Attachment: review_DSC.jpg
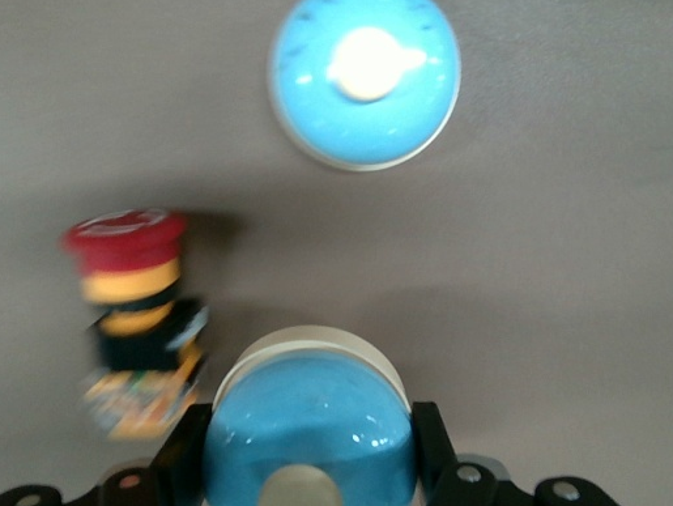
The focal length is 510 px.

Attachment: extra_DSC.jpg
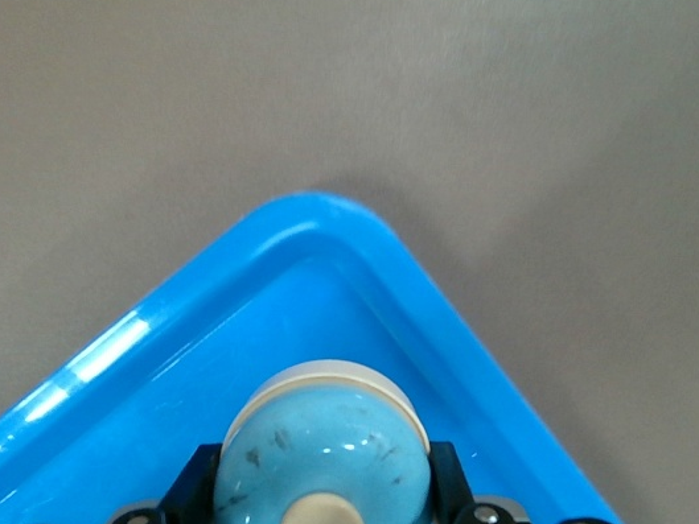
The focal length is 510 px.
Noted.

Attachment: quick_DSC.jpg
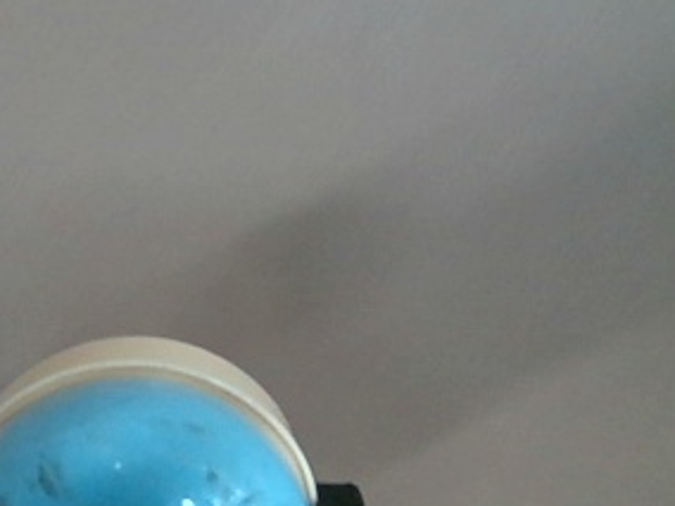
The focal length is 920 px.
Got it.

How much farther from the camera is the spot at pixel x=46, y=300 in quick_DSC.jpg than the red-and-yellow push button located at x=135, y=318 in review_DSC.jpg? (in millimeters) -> 40 millimetres
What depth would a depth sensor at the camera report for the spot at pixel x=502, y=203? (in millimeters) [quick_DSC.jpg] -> ~229 millimetres
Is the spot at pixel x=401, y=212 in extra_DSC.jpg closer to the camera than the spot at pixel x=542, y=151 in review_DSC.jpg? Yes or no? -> no
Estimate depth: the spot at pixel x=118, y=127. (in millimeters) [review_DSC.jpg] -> ~186 millimetres
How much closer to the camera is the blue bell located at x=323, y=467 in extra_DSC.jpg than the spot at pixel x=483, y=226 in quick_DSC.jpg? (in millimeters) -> 110 millimetres
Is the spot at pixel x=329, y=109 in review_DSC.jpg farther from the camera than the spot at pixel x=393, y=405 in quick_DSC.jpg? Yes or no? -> no
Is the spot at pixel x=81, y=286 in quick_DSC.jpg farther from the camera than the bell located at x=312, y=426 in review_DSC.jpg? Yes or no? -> yes
